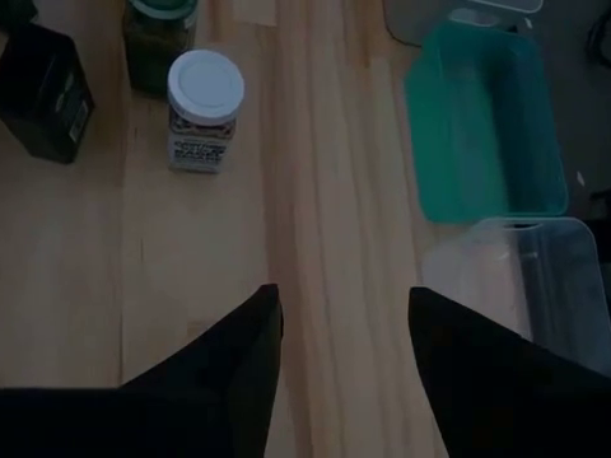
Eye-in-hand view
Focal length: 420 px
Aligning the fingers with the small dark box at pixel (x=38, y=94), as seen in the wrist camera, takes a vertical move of 46mm up.
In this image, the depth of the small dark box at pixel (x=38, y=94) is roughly 237mm.
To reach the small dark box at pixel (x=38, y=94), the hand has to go left.
